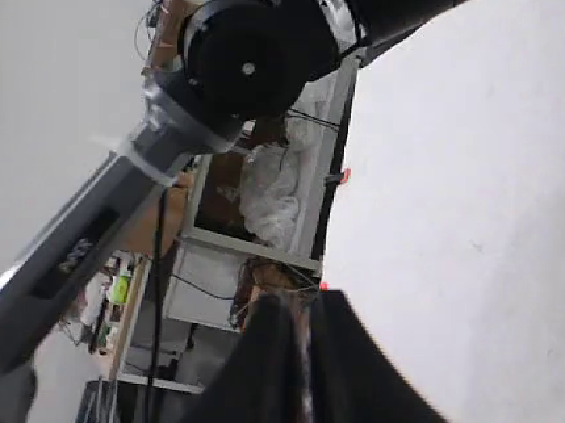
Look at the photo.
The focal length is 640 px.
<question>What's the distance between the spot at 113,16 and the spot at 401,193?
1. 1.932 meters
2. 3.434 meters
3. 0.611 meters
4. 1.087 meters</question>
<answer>2. 3.434 meters</answer>
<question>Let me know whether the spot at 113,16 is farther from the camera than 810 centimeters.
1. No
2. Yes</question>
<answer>1. No</answer>
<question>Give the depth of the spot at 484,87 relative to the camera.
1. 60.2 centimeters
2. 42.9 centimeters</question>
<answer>1. 60.2 centimeters</answer>
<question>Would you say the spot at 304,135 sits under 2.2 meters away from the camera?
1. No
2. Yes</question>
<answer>1. No</answer>
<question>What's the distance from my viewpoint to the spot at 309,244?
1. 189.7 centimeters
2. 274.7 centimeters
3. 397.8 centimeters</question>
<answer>2. 274.7 centimeters</answer>
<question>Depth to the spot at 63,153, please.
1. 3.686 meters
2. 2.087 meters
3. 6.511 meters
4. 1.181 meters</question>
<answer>1. 3.686 meters</answer>
